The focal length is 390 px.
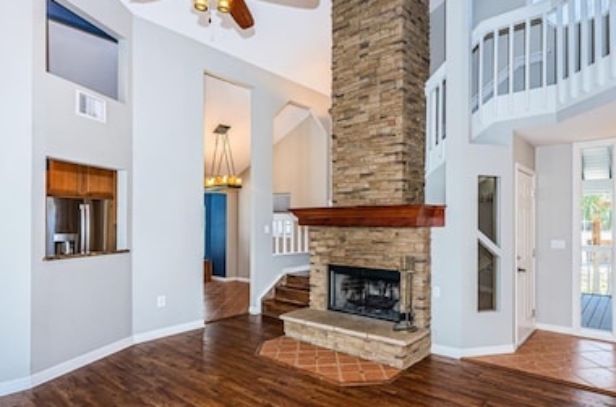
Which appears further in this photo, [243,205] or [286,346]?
[243,205]

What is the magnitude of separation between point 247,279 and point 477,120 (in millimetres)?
6620

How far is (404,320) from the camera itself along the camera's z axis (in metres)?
4.10

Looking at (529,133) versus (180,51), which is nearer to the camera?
(529,133)

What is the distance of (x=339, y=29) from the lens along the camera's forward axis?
515 centimetres

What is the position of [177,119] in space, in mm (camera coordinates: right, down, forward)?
(-1591, -1078, 5245)

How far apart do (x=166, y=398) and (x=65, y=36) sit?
423 centimetres

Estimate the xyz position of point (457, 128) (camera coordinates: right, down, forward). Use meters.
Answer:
(1.63, -0.80, 3.93)

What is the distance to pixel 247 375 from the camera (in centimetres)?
374

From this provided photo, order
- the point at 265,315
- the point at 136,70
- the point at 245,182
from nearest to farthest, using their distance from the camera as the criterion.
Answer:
the point at 136,70 < the point at 265,315 < the point at 245,182

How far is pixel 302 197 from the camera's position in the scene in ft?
26.9

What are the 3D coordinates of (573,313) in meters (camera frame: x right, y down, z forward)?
(3.35, 1.39, 4.43)

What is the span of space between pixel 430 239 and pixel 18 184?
3.84m

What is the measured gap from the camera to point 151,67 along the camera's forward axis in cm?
501

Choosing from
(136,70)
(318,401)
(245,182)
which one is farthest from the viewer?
(245,182)

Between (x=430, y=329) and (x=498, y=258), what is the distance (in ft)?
3.59

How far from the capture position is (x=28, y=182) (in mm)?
3725

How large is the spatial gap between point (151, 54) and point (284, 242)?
330 cm

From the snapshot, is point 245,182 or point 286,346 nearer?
point 286,346

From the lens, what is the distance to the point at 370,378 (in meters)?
3.47

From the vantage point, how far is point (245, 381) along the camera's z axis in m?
3.59

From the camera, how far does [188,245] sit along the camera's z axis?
5.34m

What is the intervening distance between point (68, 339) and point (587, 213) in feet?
19.2
